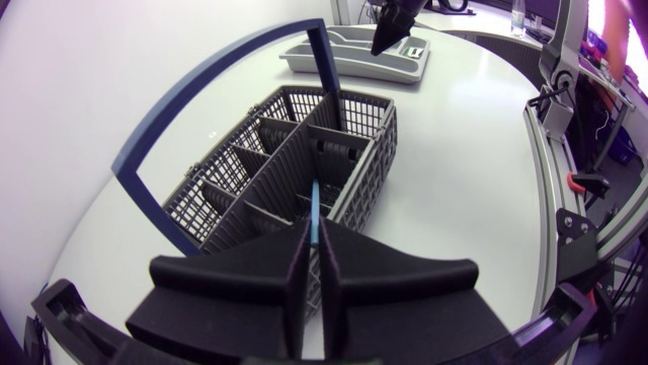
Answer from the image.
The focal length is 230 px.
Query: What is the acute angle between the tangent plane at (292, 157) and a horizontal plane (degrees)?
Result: about 86 degrees
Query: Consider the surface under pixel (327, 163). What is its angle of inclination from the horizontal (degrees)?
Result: about 86 degrees
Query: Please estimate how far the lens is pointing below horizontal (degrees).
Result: about 51 degrees
